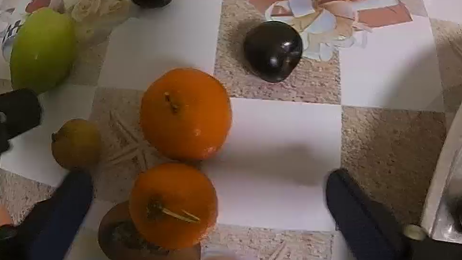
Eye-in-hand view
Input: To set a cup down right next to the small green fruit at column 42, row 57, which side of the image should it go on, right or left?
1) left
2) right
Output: 1)
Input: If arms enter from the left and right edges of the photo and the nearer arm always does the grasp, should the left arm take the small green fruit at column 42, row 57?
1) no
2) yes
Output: 2)
